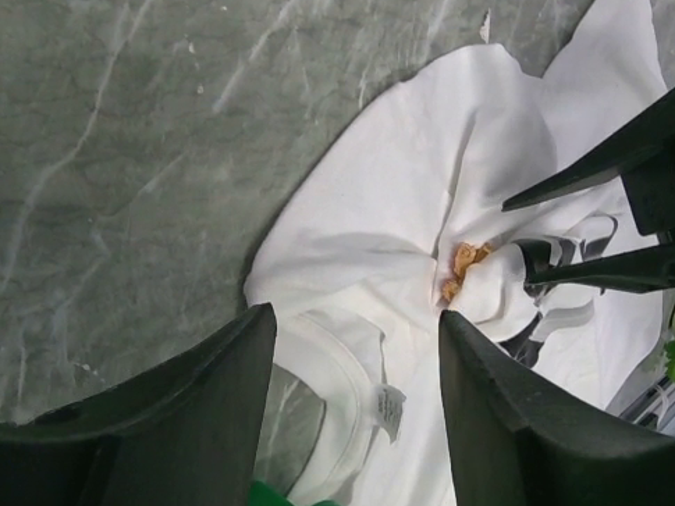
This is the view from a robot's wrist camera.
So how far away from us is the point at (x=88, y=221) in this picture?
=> 21.0 cm
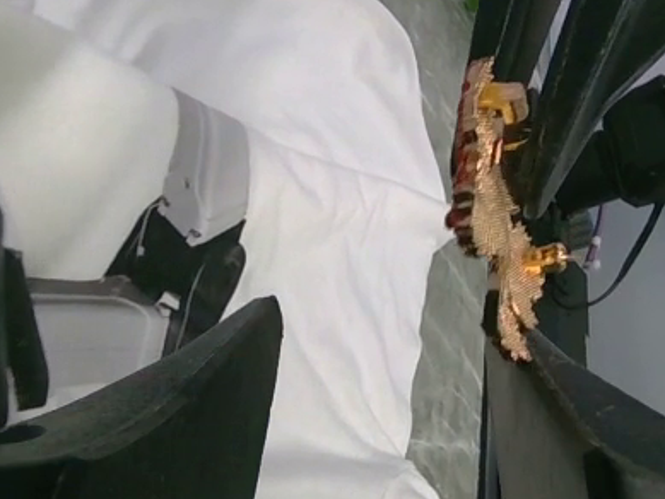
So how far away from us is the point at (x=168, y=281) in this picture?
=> 27.0 cm
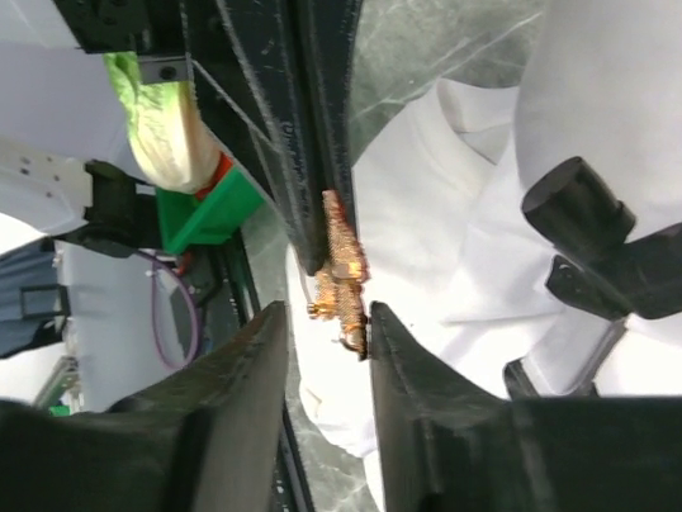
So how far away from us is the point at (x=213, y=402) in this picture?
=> 7.5 cm
